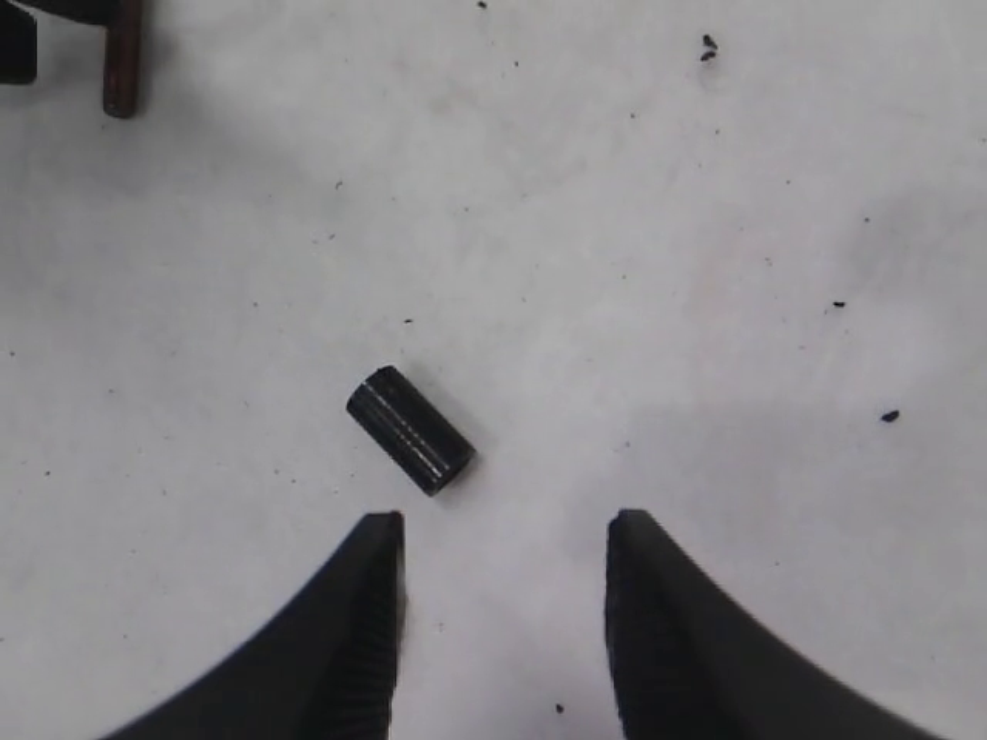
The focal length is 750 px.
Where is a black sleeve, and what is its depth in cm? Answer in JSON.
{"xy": [410, 432], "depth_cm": 19.9}
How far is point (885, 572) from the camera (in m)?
0.19
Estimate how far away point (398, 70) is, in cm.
22.4
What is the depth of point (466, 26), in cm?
22.2
